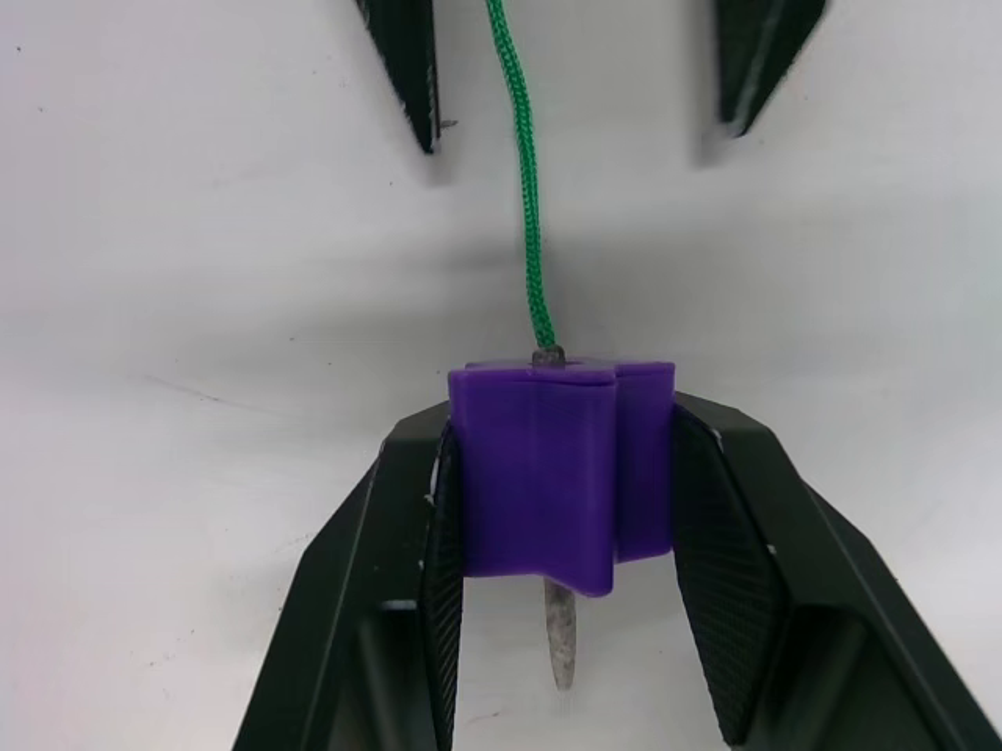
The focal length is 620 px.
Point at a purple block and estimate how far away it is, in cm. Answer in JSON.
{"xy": [561, 445], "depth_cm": 8.2}
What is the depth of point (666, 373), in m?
0.09
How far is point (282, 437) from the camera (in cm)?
10.4
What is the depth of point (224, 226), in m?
0.10
